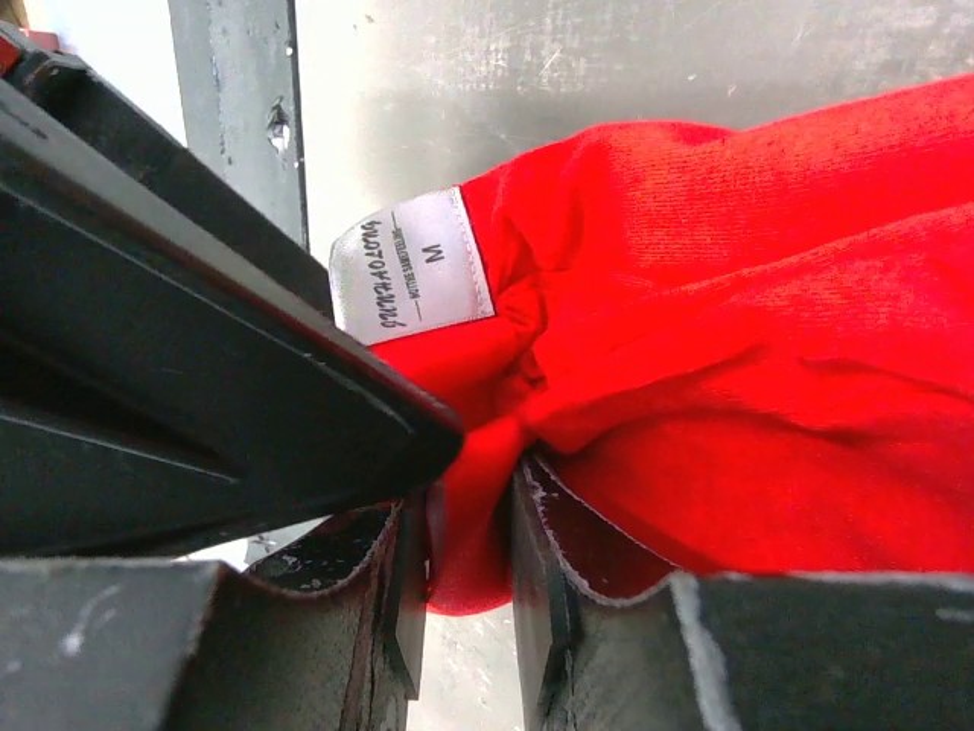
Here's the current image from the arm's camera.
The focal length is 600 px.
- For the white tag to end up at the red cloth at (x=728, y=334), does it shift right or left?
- Right
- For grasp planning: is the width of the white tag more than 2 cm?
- Yep
